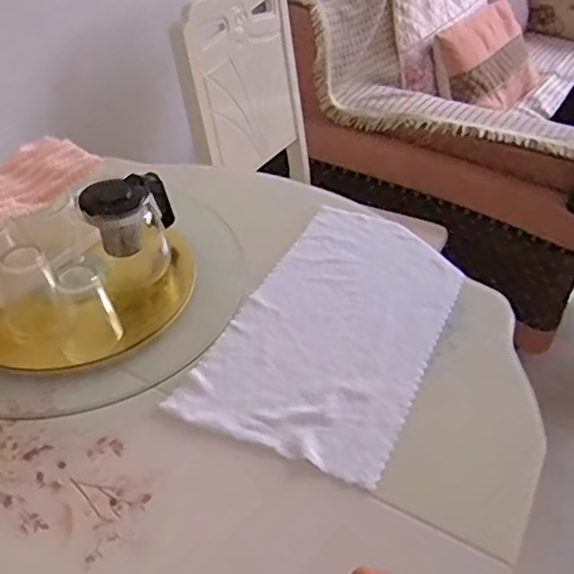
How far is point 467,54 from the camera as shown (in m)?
1.842

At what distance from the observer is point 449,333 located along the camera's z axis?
0.845m

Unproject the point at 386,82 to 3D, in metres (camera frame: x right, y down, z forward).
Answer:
(0.282, -0.578, 1.756)

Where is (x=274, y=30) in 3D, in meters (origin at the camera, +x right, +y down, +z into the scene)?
(-0.026, -0.552, 1.338)

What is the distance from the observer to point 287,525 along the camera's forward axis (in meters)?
0.645

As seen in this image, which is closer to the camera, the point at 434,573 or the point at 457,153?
the point at 434,573

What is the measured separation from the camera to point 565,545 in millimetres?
1448

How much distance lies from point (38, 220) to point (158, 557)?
0.438 meters

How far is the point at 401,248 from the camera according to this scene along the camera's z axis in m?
0.961

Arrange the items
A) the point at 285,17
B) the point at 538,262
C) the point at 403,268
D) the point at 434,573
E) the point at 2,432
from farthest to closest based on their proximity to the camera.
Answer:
1. the point at 538,262
2. the point at 285,17
3. the point at 403,268
4. the point at 2,432
5. the point at 434,573

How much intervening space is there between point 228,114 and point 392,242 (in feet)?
1.684

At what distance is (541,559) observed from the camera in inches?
57.38

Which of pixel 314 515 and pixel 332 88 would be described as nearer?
pixel 314 515

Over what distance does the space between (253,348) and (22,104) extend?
23.92 inches

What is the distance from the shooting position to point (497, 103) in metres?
1.947

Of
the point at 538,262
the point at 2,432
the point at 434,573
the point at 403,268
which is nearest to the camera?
the point at 434,573

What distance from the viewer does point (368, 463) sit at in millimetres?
685

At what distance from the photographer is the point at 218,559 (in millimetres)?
621

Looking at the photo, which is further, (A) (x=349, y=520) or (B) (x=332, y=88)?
(B) (x=332, y=88)

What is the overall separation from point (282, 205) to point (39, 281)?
0.427m

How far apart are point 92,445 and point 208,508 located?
147 millimetres

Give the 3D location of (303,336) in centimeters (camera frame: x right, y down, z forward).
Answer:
(2.1, 6.4, 82.0)

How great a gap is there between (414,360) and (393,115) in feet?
3.212
